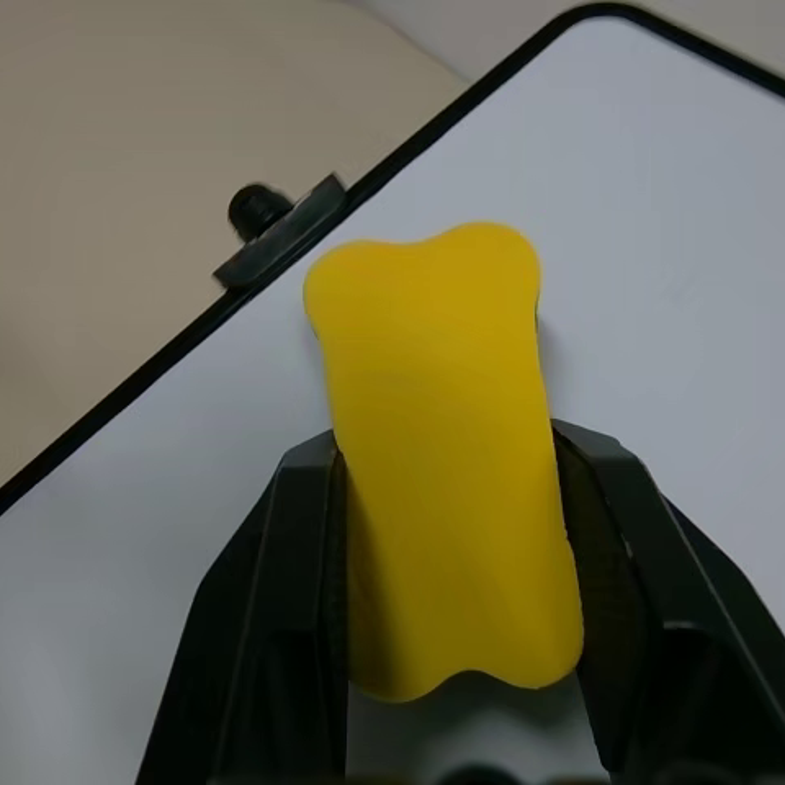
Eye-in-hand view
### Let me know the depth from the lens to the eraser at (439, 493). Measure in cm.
The depth is 8.5 centimeters.

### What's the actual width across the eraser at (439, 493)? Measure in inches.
roughly 1.1 inches

